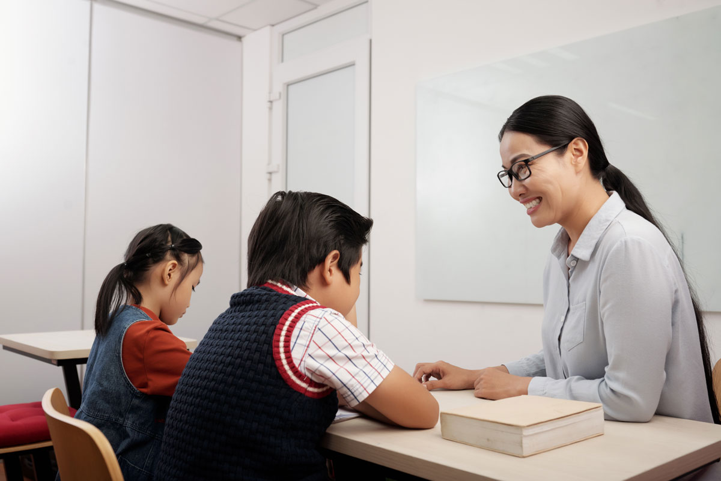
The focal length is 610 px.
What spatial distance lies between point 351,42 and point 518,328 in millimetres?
2123

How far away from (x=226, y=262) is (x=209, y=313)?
0.40 m

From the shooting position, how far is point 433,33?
3.42 m

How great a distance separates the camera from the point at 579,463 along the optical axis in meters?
0.86

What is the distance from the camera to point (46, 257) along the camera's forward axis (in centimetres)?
375

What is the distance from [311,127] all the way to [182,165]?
3.21 feet

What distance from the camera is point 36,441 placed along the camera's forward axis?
2152 millimetres

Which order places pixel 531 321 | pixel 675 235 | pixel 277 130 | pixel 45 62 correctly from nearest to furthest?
pixel 675 235 → pixel 531 321 → pixel 45 62 → pixel 277 130

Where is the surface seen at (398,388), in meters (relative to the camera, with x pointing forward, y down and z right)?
(1.04, 0.25, 0.06)

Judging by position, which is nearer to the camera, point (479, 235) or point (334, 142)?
point (479, 235)

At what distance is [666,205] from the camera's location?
2.46 meters

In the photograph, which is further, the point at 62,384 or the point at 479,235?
the point at 62,384

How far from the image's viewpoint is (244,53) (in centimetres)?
477

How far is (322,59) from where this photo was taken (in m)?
4.12

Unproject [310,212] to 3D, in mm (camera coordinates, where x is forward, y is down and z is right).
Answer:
(1166, -53, -96)

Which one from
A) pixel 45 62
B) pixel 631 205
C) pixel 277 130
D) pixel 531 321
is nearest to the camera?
pixel 631 205

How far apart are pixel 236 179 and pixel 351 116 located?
47.9 inches

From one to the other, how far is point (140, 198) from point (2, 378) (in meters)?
1.39

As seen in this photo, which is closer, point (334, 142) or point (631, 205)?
point (631, 205)

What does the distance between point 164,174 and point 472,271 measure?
92.5 inches

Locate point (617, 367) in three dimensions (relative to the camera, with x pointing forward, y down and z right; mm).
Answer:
(1139, 237, 479)

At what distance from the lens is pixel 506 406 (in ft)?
3.40

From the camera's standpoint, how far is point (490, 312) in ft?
10.1
